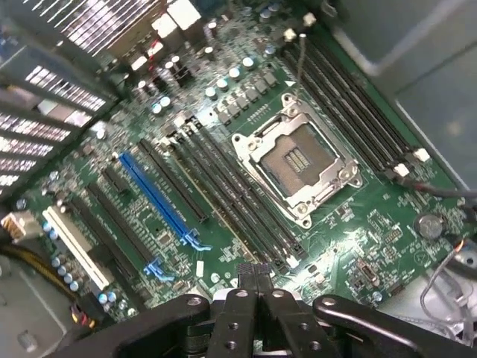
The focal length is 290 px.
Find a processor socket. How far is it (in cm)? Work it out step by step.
Pixel: (299, 162)
Endpoints: (266, 122), (327, 198)
Apparent span = √((327 − 266)² + (198 − 122)²) = 97 px
True span ≈ 8.4 cm
Depth = focal length × true span ÷ apparent span = 290 × 8.4 ÷ 97 = 25.1 cm
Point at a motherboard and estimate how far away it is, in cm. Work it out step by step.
Pixel: (265, 152)
Endpoints: (111, 314), (379, 93)
Apparent span = √((379 − 111)² + (314 − 93)²) = 347 px
True span ≈ 31.1 cm
Depth = focal length × true span ÷ apparent span = 290 × 31.1 ÷ 347 = 26.0 cm
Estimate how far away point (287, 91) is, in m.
0.258
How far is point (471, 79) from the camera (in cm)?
17.3
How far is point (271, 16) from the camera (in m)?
0.258
